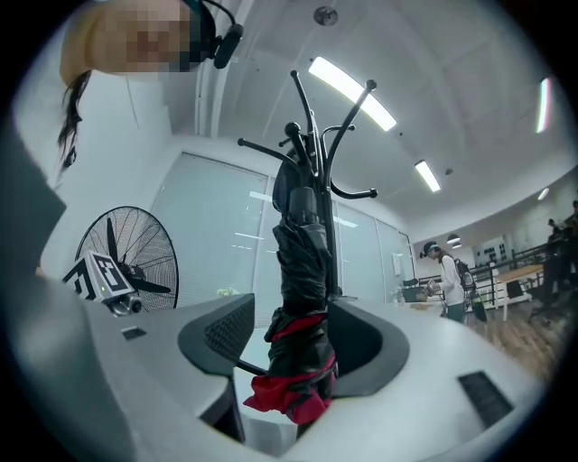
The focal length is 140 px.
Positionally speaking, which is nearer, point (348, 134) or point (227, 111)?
point (227, 111)

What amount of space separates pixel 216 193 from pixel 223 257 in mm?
660

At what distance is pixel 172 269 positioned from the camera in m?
0.529

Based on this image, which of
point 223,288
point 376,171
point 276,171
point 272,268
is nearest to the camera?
point 223,288

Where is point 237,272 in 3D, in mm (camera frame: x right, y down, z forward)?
(-464, 391, 1133)

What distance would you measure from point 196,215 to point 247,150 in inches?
42.87

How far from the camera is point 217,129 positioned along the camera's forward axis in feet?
4.386

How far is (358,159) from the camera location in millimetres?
2093

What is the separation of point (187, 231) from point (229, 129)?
151.0cm

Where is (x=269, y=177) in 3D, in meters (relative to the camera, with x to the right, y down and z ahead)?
(-0.260, -0.651, 1.640)

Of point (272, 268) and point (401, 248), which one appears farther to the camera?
point (401, 248)

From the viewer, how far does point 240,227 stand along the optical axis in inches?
50.51

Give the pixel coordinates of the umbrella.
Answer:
[299,297]

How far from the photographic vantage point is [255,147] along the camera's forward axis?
1.016ft

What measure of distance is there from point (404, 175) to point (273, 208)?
110.14 inches

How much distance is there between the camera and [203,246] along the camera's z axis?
106.8 centimetres

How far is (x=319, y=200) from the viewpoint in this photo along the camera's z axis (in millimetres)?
240

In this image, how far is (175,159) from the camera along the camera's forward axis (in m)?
1.152
